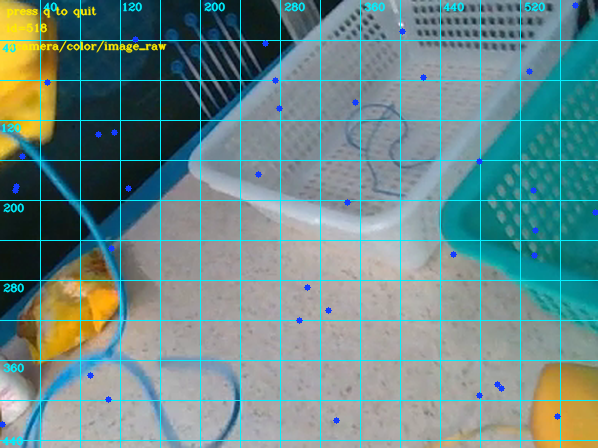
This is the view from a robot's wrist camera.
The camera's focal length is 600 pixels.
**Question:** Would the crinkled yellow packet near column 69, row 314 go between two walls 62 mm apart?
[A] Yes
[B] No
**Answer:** [B]

